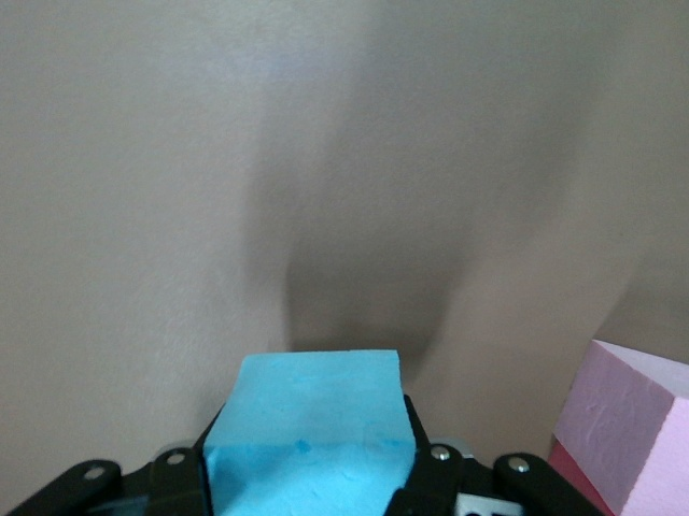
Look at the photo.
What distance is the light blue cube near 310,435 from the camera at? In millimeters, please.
113 millimeters.
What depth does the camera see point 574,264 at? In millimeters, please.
210 millimeters.
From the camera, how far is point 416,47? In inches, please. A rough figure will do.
7 inches.
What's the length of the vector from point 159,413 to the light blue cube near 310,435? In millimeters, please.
129 millimeters.
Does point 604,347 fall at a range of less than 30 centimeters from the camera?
Yes.
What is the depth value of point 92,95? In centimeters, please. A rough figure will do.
17 centimeters.
